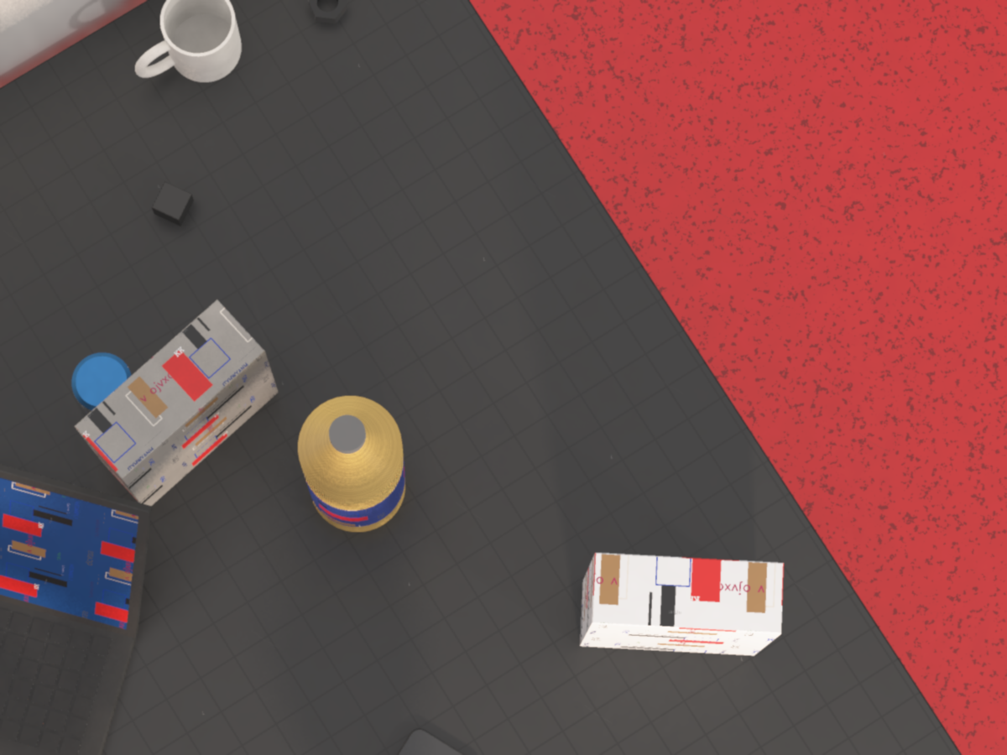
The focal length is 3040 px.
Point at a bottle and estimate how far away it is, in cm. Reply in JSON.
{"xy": [352, 463], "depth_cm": 252.0}
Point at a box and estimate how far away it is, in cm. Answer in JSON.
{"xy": [180, 404], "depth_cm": 259.0}
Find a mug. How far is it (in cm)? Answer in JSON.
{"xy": [195, 40], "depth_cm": 286.1}
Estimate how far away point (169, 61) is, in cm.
283.4
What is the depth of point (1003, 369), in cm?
374.7
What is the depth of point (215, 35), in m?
2.862
